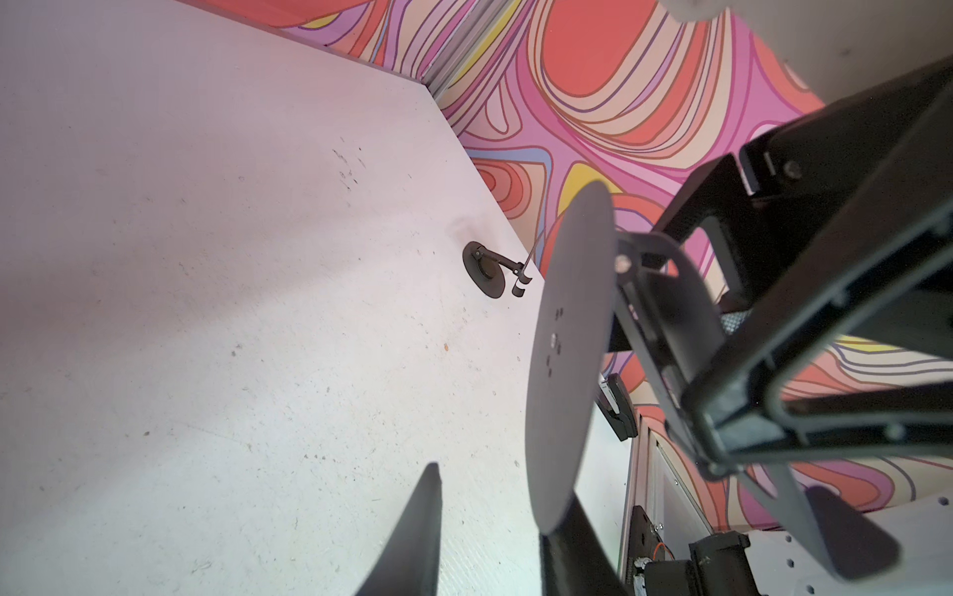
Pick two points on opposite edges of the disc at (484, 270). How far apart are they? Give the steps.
True size ≈ 8.1 cm
Endpoints: (464, 248), (503, 291)
Apparent size = √((503 − 464)² + (291 − 248)²) = 58 px
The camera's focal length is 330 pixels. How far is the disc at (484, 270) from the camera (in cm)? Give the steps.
Distance = focal length × true size ÷ apparent size = 330 × 8.1 ÷ 58 = 46.1 cm
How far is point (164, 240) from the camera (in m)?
0.211
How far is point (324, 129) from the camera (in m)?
0.367
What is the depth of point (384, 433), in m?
0.259
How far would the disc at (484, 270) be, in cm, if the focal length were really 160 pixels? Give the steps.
Distance = focal length × true size ÷ apparent size = 160 × 8.1 ÷ 58 = 22.3 cm
